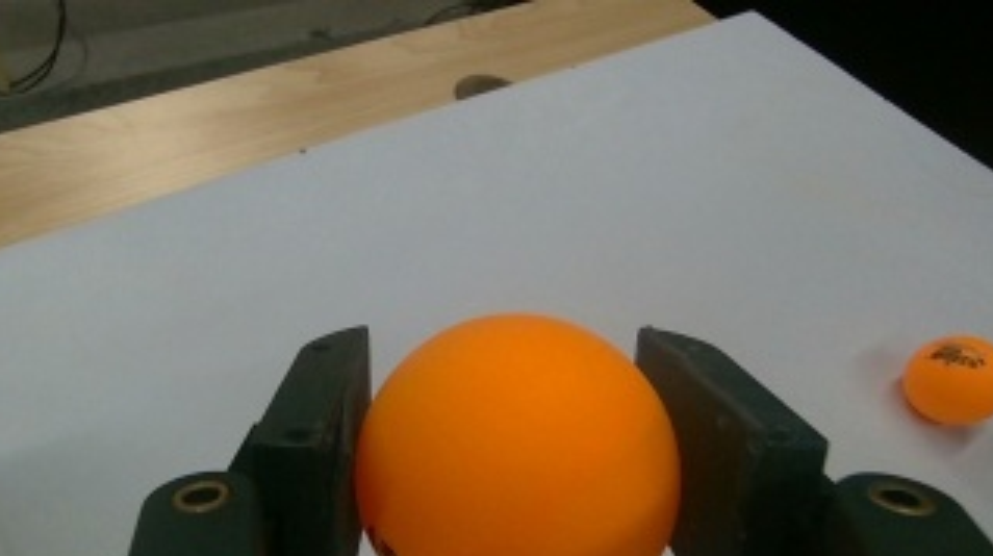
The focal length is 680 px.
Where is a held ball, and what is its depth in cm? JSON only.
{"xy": [519, 473], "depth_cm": 8.0}
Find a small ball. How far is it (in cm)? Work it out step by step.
Location: (960, 379)
Opposite edges: (958, 335), (958, 426)
Span in the image = 426 - 335 = 91 px
Physical span: about 4.0 cm
Distance from the camera = focal length * physical span / span in the image = 680 * 4.0 / 91 = 29.9 cm
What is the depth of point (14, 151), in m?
0.35
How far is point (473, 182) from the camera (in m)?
0.36
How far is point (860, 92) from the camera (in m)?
0.47
